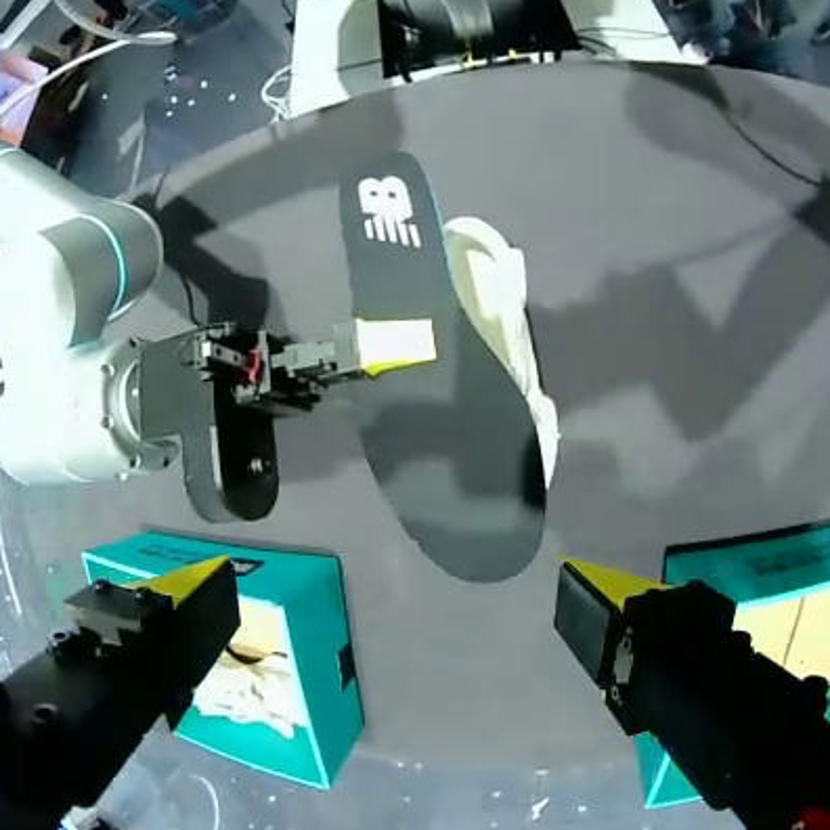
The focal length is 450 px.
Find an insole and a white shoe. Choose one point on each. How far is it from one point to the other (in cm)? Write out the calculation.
Insole: pixel (447, 428), depth ~ 22.6 cm
White shoe: pixel (485, 263), depth ~ 39.9 cm
Offset in the image plane ~ 15.4 cm
Depth offset = 39.9 - 22.6 = 17.3 cm
Total distance = sqrt(offset in the image plane**2 + depth offset**2) = sqrt(15.4**2 + 17.3**2) = 23.2 cm
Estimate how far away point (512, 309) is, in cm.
36.8
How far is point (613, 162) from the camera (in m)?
0.422
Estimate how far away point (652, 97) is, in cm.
39.7
